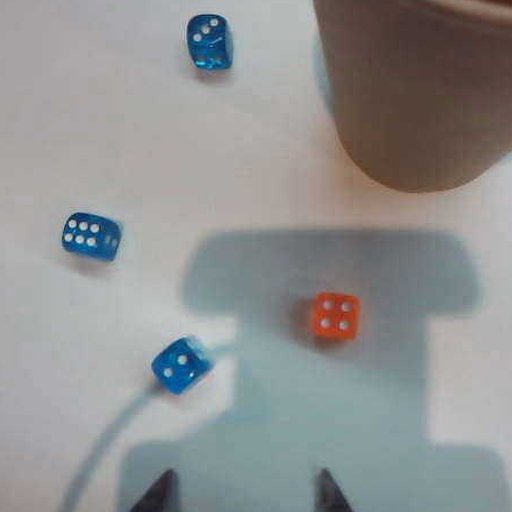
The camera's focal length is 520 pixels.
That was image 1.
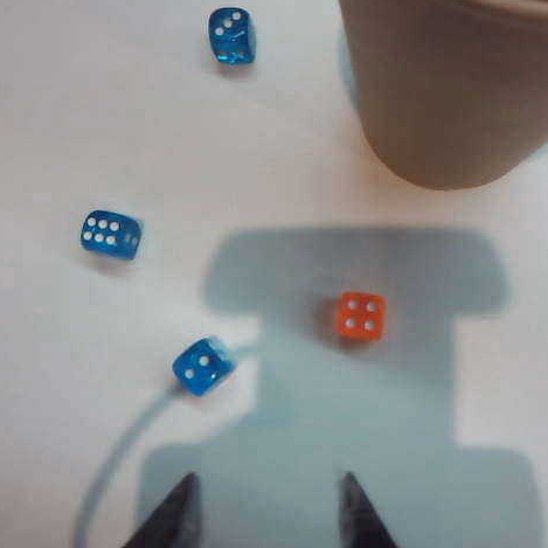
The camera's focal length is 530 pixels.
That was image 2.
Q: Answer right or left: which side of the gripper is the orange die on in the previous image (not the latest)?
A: right
